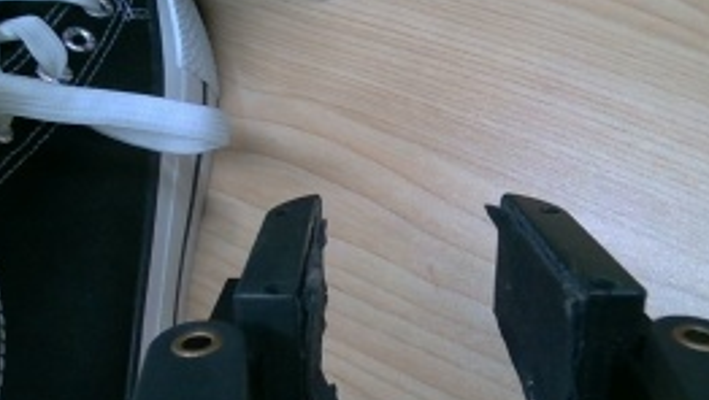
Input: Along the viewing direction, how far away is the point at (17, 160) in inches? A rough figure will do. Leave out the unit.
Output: 6
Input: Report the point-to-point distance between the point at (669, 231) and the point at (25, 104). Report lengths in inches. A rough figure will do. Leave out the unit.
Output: 7
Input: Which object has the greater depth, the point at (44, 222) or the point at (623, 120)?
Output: point at (623, 120)
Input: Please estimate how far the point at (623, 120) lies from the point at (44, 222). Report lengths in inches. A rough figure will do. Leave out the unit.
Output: 7
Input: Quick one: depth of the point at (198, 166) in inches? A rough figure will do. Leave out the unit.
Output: 8
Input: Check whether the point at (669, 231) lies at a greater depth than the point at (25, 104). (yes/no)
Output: Yes.
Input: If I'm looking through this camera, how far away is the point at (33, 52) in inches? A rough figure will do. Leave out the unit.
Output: 7
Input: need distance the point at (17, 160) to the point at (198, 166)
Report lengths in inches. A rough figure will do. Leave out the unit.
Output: 2
